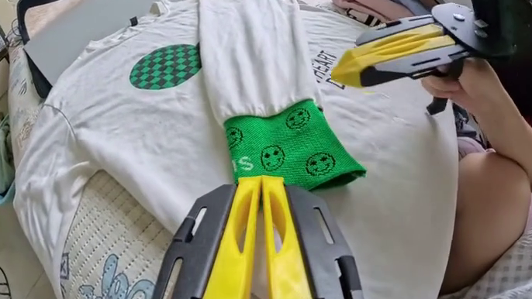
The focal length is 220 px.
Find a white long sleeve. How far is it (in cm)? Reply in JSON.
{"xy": [140, 135], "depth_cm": 22.9}
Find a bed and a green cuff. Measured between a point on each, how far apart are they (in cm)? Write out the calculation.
Bed: pixel (117, 274), depth: about 16.8 cm
Green cuff: pixel (291, 146), depth: about 21.1 cm
Gap across the image: about 20.7 cm
Depth gap = 21.1 - 16.8 = 4.3 cm
Total distance = sqrt(gap across the image^2 + depth gap^2) = sqrt(20.7^2 + 4.3^2) = 21.1 cm
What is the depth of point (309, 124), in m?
0.220
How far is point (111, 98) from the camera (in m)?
0.264
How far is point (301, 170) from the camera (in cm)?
19.5
